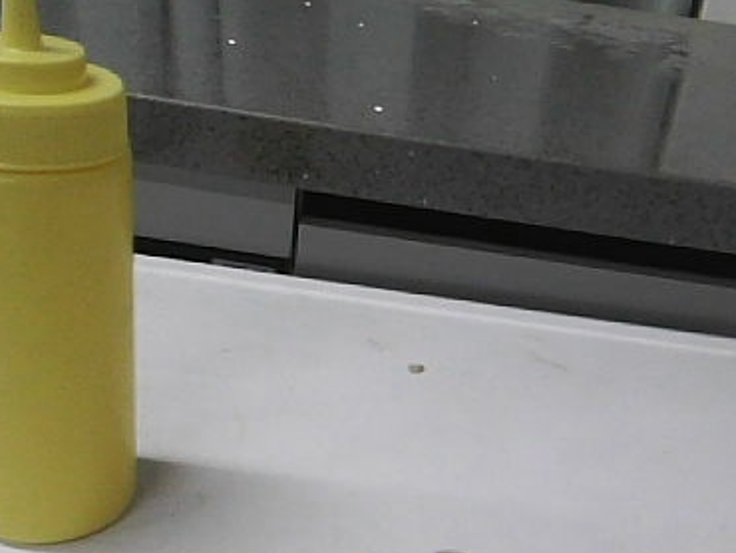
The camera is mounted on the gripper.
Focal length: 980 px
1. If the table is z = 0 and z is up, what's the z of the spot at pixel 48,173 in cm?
14.2 cm
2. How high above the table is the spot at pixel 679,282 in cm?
2.6 cm
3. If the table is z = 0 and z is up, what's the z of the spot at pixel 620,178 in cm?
9.1 cm
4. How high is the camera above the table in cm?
24.8 cm
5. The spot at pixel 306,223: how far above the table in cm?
3.0 cm
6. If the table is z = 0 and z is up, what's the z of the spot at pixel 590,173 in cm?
9.1 cm
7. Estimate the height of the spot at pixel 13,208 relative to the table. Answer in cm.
13.2 cm
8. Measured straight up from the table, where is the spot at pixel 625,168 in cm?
9.5 cm
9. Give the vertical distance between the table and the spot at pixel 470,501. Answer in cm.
0.0 cm
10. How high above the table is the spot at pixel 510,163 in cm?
9.0 cm
